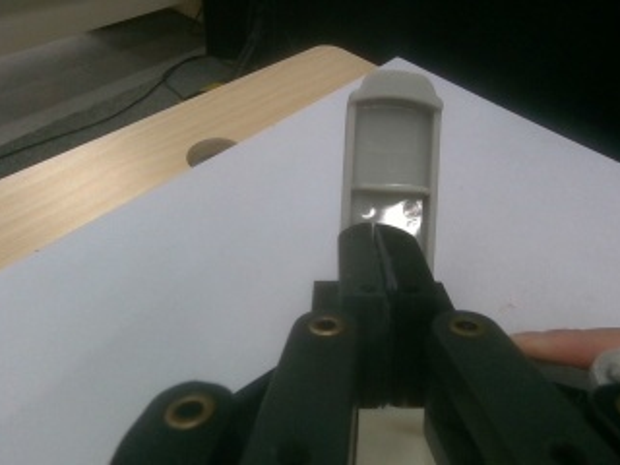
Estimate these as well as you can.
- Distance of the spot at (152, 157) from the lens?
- 37.0 centimetres
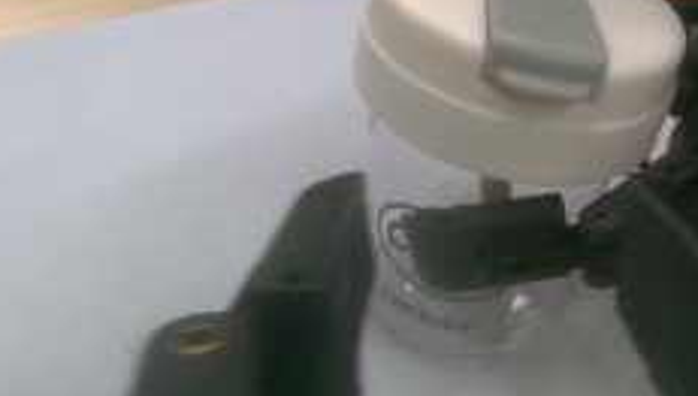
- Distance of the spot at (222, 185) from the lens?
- 27.0 centimetres
